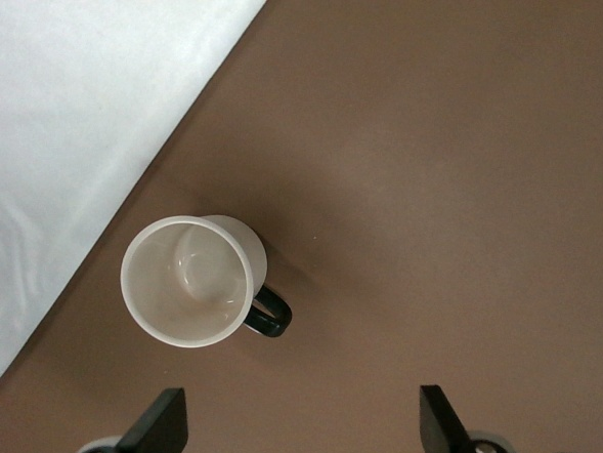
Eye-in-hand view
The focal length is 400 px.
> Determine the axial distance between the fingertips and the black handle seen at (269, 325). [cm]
13.6
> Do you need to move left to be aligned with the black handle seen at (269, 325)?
Yes
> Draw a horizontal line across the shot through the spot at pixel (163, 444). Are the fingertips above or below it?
Above
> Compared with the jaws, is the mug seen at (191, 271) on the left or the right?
left
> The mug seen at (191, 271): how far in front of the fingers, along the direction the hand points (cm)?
20.5
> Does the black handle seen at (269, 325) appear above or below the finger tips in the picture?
Above
